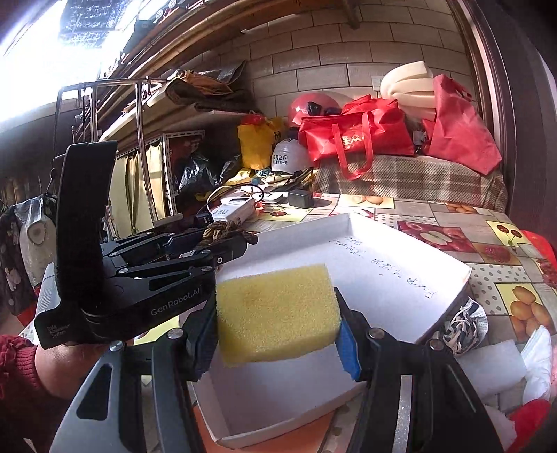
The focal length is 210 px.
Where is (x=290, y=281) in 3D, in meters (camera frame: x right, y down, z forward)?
(0.007, 0.022, 0.105)

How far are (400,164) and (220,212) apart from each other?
0.576 m

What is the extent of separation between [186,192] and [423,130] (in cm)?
113.8

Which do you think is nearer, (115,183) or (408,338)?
(408,338)

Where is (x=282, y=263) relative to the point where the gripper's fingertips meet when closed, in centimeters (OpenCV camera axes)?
(0.9, 0.3, 18.3)

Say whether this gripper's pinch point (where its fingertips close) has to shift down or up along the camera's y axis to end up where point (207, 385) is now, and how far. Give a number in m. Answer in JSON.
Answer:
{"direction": "down", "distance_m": 0.079}

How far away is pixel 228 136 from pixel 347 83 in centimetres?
70.0

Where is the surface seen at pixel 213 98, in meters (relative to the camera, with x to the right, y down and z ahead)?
(-0.293, -0.644, 0.823)

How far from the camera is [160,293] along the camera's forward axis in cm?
9.7

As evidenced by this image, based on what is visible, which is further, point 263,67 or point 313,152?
point 263,67

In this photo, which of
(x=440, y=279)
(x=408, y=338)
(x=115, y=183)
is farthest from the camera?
(x=115, y=183)

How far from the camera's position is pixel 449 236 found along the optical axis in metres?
0.325

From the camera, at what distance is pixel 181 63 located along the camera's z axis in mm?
1095

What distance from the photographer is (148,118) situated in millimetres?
764

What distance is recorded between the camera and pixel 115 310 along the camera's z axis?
7.7cm

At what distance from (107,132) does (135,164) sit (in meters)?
0.323

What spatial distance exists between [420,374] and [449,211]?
0.549m

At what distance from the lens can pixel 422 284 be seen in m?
0.225

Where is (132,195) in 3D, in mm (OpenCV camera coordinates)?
(-980, -279, 1212)

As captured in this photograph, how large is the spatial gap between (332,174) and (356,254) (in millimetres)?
495

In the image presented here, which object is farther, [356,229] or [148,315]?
[356,229]

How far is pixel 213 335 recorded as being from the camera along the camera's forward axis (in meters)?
0.086

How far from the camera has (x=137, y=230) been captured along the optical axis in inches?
51.84

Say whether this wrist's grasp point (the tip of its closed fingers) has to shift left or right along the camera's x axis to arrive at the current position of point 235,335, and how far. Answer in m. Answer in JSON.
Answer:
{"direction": "left", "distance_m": 0.019}

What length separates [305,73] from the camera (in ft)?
2.865

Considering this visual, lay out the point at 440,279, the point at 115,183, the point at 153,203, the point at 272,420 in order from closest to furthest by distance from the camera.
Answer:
1. the point at 272,420
2. the point at 440,279
3. the point at 153,203
4. the point at 115,183

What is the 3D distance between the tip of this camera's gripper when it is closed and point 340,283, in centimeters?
15.1
